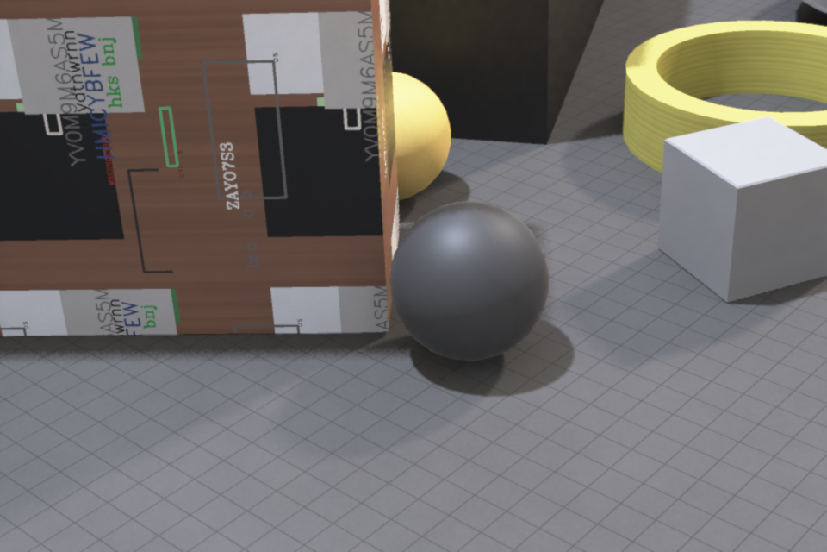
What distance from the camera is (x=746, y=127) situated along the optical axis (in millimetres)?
375

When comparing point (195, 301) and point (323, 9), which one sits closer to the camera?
point (323, 9)

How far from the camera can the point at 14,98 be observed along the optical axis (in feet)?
1.060

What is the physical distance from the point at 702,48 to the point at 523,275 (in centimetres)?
19.1

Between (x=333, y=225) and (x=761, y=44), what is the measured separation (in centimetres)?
21.4

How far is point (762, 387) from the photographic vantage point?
0.325 meters

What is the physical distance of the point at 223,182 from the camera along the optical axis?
33.2 cm

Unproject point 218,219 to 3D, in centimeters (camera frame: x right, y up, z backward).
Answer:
(-4.9, 1.4, -33.7)

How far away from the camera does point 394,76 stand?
1.332 ft

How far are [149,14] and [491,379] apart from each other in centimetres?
12.0

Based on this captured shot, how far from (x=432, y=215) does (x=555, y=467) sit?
70mm

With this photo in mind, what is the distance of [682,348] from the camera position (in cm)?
34.1

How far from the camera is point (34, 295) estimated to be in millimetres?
350

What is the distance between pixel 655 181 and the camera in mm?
426

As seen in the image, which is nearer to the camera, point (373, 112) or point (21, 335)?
point (373, 112)

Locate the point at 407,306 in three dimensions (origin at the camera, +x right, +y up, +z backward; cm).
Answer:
(-0.2, -0.7, -32.4)

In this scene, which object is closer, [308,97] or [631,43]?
[308,97]
